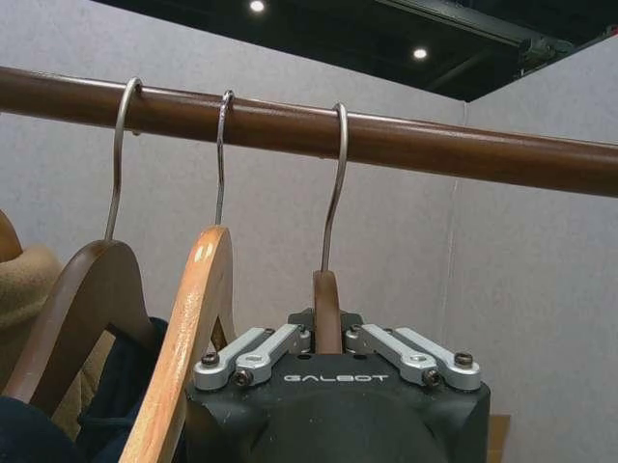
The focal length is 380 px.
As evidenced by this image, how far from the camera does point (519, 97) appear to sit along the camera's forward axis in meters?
1.380

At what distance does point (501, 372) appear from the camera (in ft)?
4.233

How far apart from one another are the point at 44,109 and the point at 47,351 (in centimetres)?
13.1

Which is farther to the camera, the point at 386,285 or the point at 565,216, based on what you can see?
the point at 386,285

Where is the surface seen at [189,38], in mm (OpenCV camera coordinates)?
(-428, -730, 1393)

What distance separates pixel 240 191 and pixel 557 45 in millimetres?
3437

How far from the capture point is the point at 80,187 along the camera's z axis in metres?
1.337

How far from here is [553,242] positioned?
1.180m

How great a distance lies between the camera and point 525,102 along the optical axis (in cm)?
134.7

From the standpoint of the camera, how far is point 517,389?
4.025 ft

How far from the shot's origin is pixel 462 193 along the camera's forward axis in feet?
5.337

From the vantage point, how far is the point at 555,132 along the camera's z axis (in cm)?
121.1

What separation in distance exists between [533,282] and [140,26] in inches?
64.49

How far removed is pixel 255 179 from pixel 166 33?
2.053 feet

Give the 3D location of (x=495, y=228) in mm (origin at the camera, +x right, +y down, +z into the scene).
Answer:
(722, -22, 1423)

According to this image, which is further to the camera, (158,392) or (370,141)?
(370,141)

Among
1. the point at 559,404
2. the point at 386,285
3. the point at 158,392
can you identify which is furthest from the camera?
the point at 386,285
